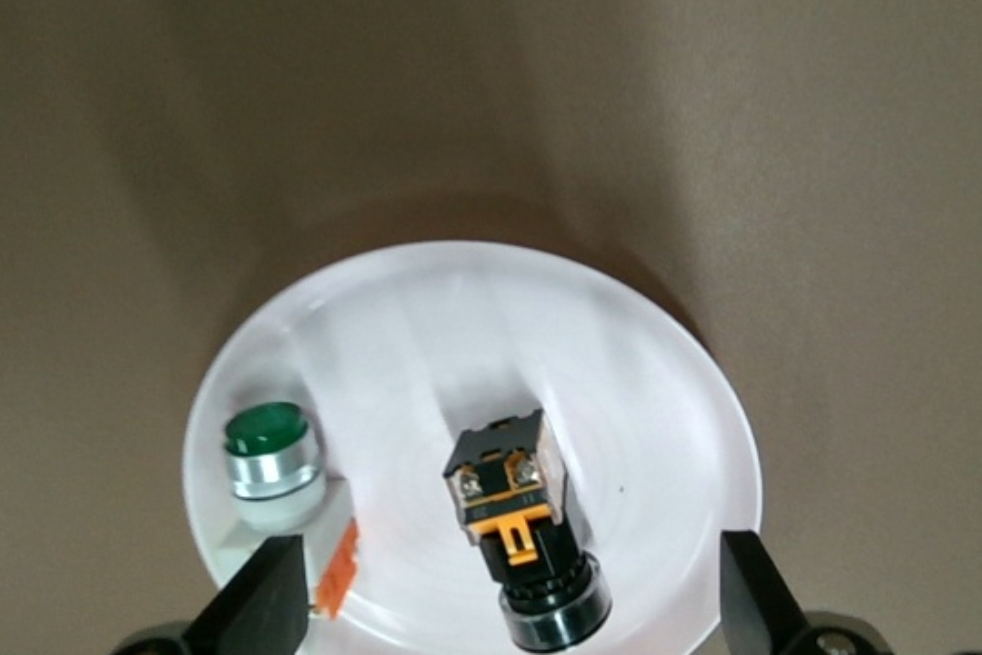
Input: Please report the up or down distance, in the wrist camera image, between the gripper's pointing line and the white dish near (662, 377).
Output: 0.024 m up
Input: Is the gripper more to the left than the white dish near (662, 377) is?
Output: yes
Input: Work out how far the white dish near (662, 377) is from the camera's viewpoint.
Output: 0.223 m
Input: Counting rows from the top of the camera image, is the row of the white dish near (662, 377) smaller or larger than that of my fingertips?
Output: smaller
